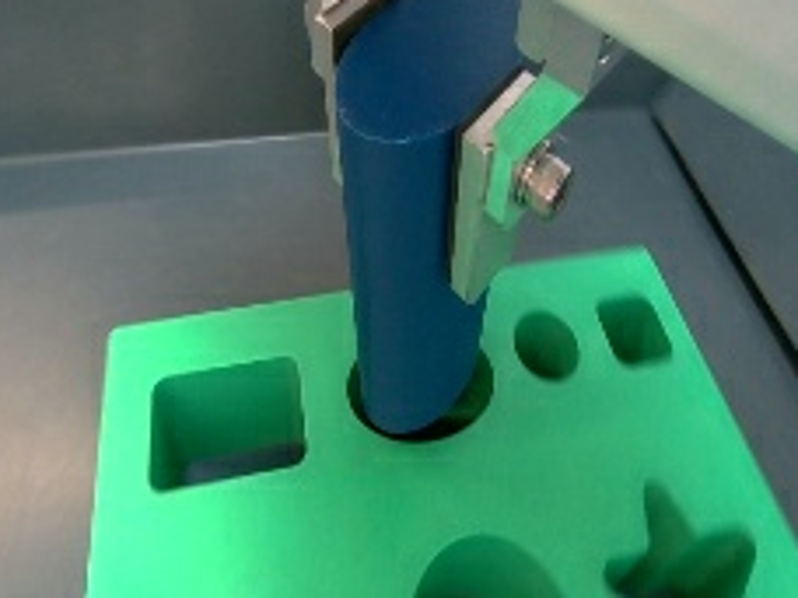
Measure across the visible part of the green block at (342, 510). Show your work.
Physical size ≈ 23.0 cm
Edge pixels: (96, 510), (778, 510)
Apparent size = 778 - 96 = 682 px
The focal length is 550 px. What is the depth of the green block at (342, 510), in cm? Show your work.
Depth = focal length · physical size / apparent size = 550 · 23.0 / 682 = 18.5 cm
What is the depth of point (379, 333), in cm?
15.4
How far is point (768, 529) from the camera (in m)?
0.186
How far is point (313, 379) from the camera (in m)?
0.202
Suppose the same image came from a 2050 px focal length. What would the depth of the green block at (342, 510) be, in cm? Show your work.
Depth = focal length · physical size / apparent size = 2050 · 23.0 / 682 = 69.1 cm
